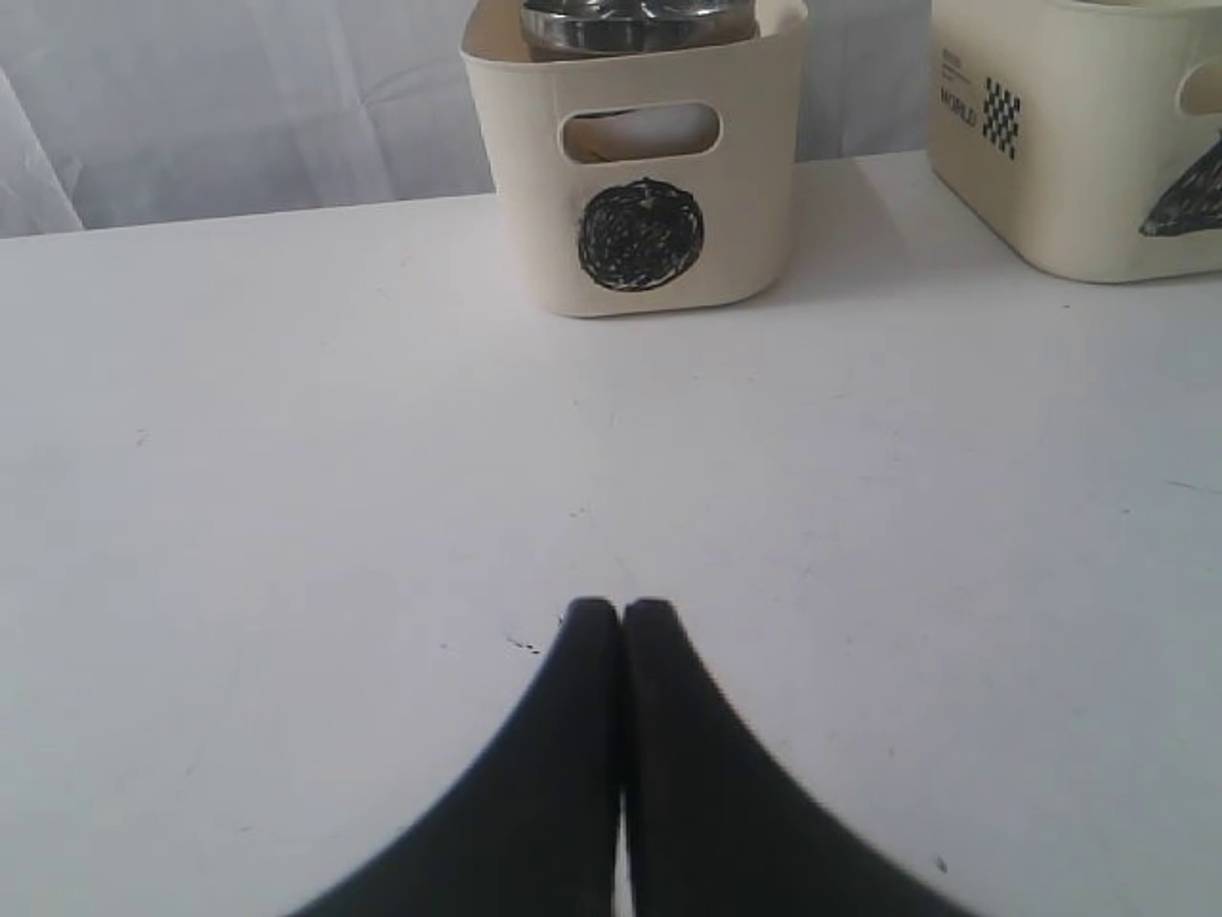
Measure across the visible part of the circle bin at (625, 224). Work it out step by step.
Actual span ≈ 15.5 cm
Edge pixels: (489, 158), (793, 158)
Apparent span = 793 - 489 = 304 px
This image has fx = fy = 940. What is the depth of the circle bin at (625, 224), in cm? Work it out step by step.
Distance = focal length × actual span / apparent span = 940 × 15.5 / 304 = 47.9 cm
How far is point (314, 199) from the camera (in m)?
0.786
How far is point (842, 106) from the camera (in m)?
0.739
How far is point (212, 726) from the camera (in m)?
0.317
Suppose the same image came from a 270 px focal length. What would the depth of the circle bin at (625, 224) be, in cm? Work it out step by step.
Distance = focal length × actual span / apparent span = 270 × 15.5 / 304 = 13.8 cm
